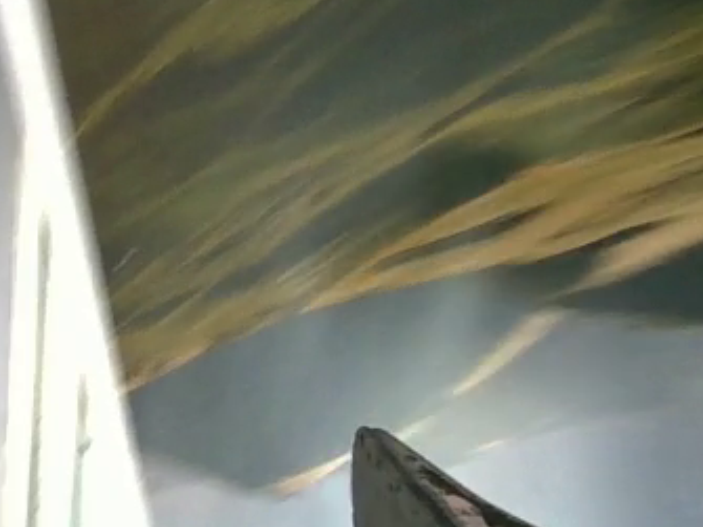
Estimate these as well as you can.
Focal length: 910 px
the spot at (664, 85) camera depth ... 25.9 cm
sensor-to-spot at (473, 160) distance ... 27.4 cm
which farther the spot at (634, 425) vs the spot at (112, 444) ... The spot at (112, 444)
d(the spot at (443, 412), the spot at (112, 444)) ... 11.9 cm
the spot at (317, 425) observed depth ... 29.5 cm
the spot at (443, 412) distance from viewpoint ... 28.3 cm
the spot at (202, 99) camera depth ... 29.2 cm
